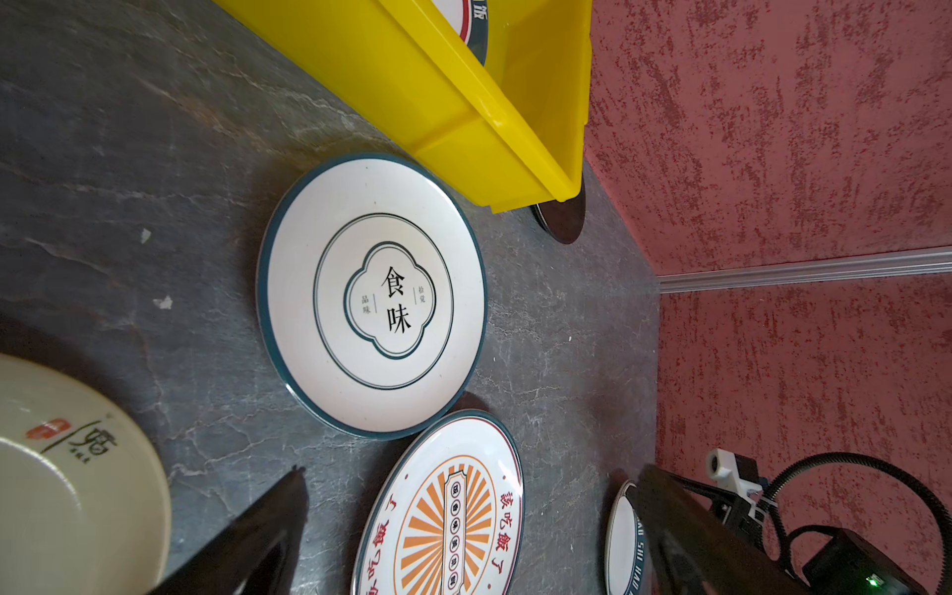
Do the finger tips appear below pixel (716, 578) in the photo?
No.

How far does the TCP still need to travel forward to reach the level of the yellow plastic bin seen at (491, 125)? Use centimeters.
16.8 cm.

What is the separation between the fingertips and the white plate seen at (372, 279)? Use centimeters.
16.4 cm.

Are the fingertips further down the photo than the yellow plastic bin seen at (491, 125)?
Yes.

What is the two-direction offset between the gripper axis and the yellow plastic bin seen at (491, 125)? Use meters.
Right: 0.014 m / up: 0.083 m.

